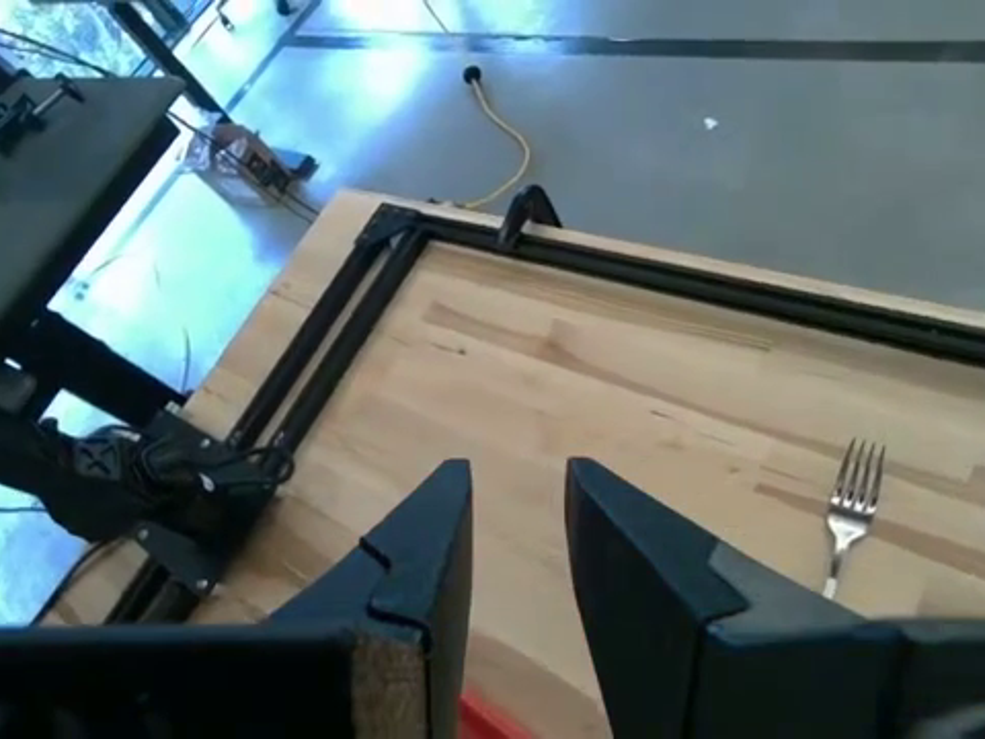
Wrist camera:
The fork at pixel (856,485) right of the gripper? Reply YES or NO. YES
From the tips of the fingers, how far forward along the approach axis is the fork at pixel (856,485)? For the fingertips to be even with the fork at pixel (856,485), the arm must advance 301 millimetres.
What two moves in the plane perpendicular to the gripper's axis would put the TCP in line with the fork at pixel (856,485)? In the gripper frame, pointing the fingers straight at the fork at pixel (856,485) calls for a shift of 258 millimetres right and 174 millimetres down.
